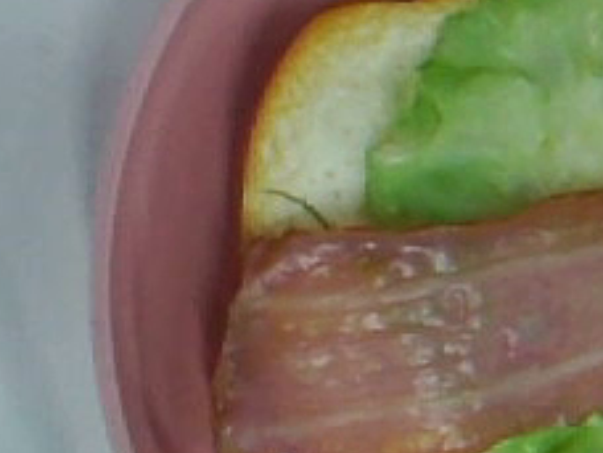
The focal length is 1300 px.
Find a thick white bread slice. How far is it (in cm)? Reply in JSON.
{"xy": [337, 83], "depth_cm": 24.7}
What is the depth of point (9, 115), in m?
0.256
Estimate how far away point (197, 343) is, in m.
0.252
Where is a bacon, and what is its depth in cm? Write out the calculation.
Position in the image: (384, 356)
Edges: (524, 211), (561, 422)
Span in pixels = √((561 − 524)² + (422 − 211)²) = 214 px
Physical span ≈ 4.1 cm
Depth = focal length × physical span ÷ span in pixels = 1300 × 4.1 ÷ 214 = 24.9 cm
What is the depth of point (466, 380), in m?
0.245
